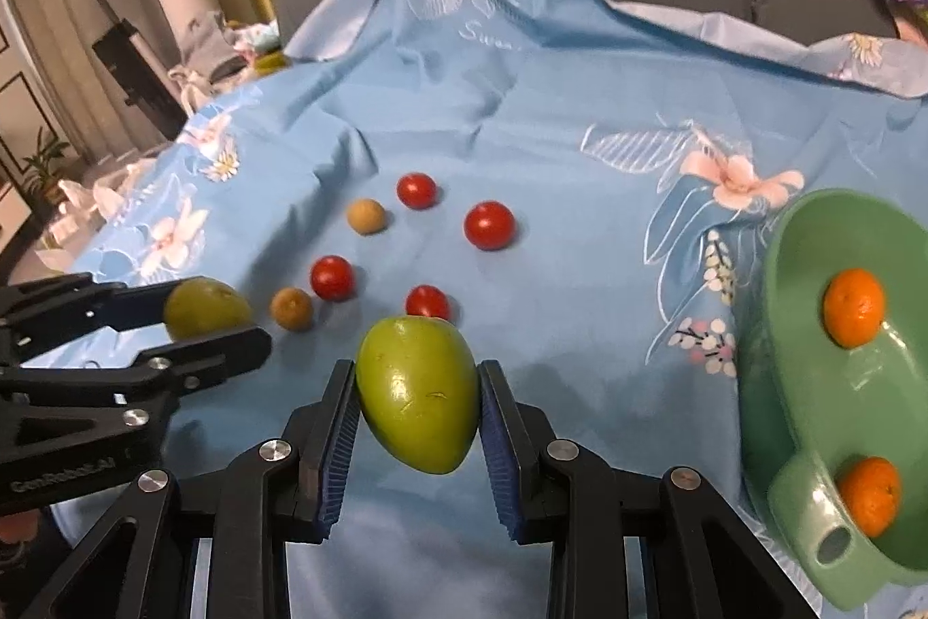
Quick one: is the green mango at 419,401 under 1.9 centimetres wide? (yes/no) no
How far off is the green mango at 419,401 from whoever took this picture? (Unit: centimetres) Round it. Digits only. 10
